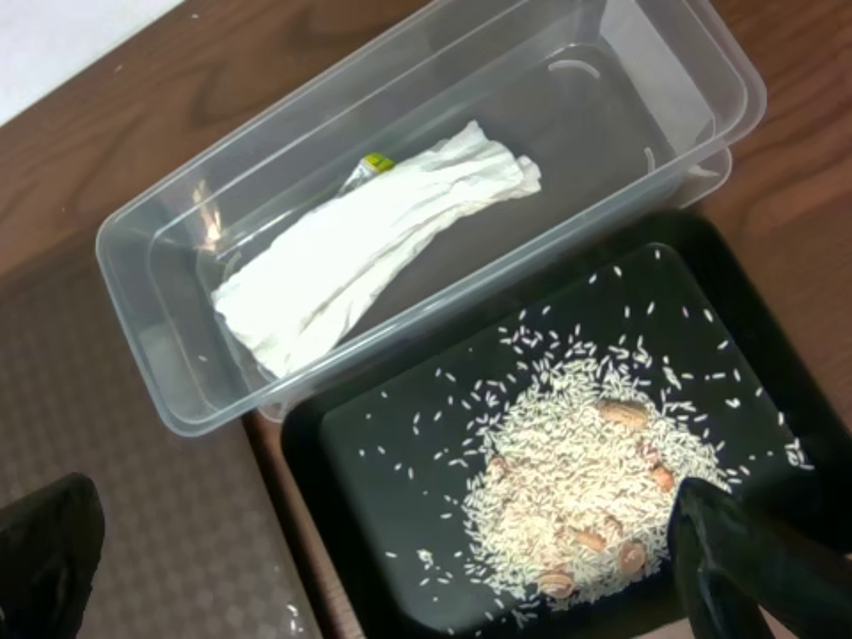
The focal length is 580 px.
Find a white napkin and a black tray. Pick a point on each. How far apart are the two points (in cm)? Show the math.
White napkin: pixel (290, 302), depth ≈ 35.0 cm
Black tray: pixel (377, 508), depth ≈ 36.5 cm
Gap in the image plane ≈ 14.0 cm
Depth gap = 36.5 − 35.0 = 1.5 cm
Distance = √(gap in the image plane² + depth gap²) = √(14.0² + 1.5²) = 14.1 cm
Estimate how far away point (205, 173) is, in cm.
31.3
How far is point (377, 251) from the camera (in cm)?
34.0
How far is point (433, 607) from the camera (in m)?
0.350
